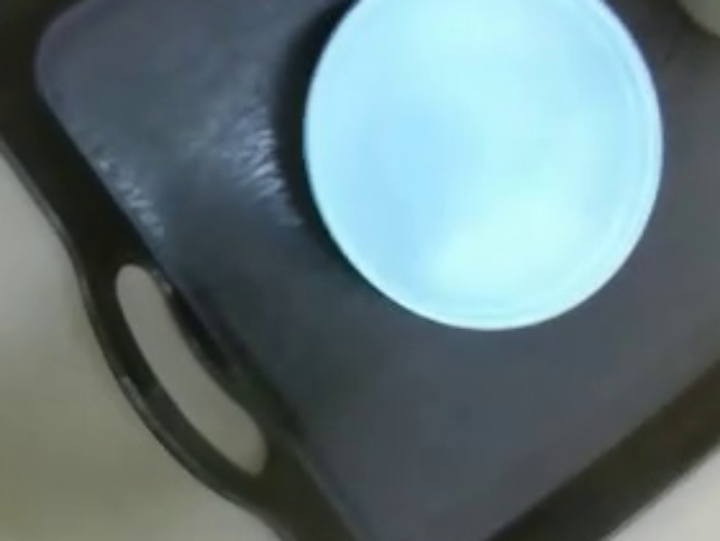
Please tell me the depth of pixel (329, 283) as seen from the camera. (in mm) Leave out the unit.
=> 328
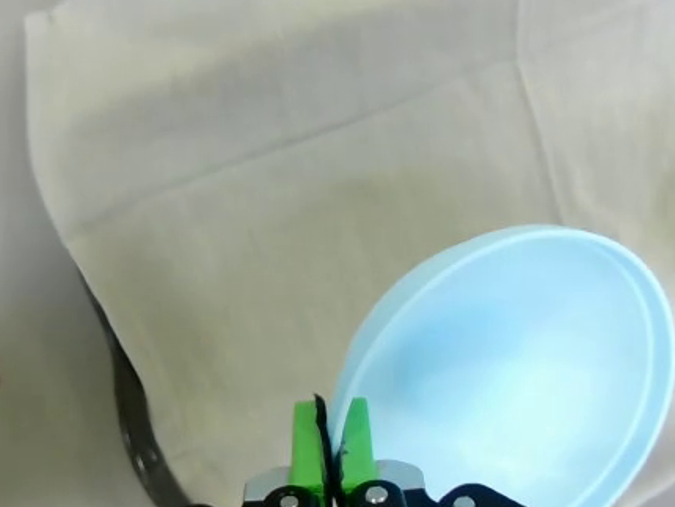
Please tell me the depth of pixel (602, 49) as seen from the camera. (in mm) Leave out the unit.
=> 236
